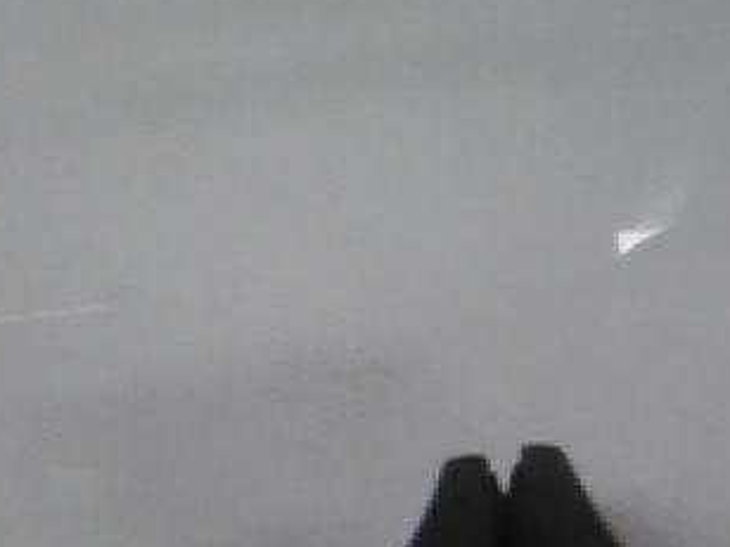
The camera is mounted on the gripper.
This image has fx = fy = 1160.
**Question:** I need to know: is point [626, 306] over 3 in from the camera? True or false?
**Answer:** true

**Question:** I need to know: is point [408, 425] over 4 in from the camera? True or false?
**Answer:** true

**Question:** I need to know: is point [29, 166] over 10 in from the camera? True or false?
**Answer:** false

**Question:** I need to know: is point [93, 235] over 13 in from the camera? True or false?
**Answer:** false

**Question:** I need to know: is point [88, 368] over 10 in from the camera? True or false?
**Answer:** false

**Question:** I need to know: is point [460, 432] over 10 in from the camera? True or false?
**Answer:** false

